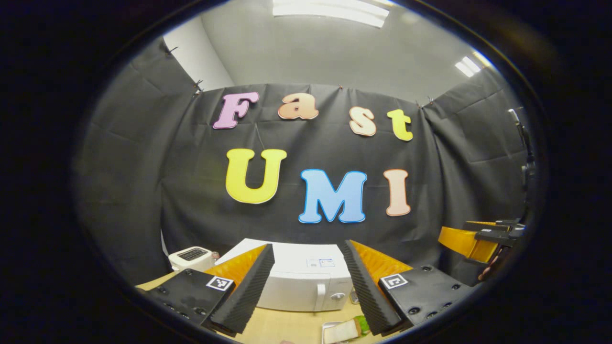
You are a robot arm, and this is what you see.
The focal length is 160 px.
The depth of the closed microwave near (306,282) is 333 millimetres.
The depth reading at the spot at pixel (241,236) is 687 millimetres.
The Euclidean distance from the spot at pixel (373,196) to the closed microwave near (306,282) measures 610 millimetres.
